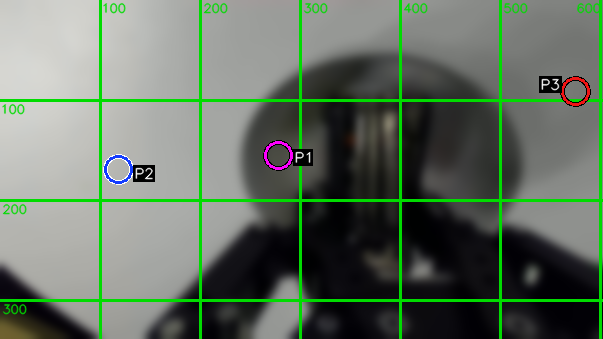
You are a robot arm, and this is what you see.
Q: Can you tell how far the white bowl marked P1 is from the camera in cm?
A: 24.3 cm
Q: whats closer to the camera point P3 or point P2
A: point P3
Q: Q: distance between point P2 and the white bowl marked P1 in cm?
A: 18.6 cm
